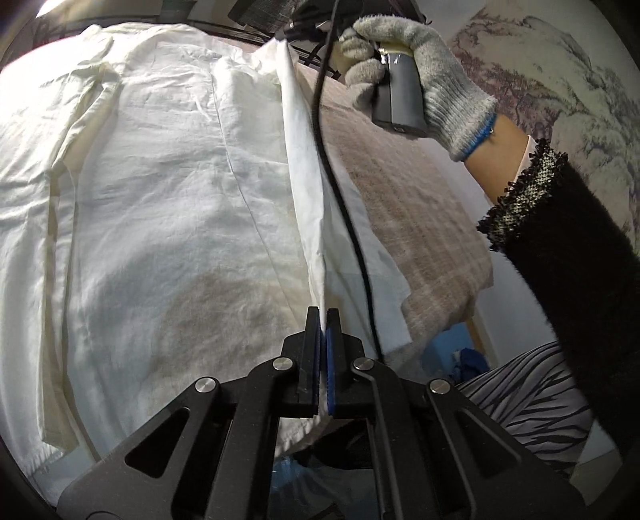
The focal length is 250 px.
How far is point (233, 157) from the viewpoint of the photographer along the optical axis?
0.539 feet

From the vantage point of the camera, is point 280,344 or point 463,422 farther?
point 280,344

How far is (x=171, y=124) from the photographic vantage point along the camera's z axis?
0.485 feet

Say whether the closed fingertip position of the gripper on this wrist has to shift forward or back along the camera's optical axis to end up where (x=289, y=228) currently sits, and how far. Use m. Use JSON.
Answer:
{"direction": "forward", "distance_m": 0.032}

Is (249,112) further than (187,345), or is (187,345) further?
(249,112)

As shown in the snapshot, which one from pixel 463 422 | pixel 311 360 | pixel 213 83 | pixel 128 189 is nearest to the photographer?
pixel 463 422

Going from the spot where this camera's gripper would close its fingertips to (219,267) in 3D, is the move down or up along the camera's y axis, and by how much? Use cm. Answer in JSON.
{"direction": "up", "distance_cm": 2.8}

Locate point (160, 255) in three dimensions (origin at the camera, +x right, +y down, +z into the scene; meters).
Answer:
(-0.080, 0.001, 0.103)

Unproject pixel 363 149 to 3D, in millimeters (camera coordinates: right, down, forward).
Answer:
(60, -152, 339)

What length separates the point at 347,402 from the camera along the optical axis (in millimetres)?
67

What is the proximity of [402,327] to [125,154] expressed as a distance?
0.773 ft

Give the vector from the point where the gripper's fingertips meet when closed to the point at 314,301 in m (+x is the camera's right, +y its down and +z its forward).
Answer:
(-0.005, -0.007, 0.010)

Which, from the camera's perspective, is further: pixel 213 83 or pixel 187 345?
pixel 213 83

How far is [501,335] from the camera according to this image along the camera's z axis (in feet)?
3.030

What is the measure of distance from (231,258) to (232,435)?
0.094 m

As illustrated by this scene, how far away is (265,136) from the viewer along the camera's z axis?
0.672ft

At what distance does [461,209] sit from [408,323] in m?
0.477

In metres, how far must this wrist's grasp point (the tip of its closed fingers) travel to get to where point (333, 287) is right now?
0.022

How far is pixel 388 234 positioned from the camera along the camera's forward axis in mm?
242

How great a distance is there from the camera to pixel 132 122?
12.7cm

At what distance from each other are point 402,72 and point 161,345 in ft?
0.767

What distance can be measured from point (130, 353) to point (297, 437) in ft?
0.281

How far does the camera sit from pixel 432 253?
284 millimetres

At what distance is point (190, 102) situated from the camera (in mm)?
172

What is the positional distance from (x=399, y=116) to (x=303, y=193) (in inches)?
3.80

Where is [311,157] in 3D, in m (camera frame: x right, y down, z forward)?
(-0.008, -0.068, 0.166)

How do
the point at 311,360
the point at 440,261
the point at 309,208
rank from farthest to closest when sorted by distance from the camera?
the point at 440,261 → the point at 309,208 → the point at 311,360
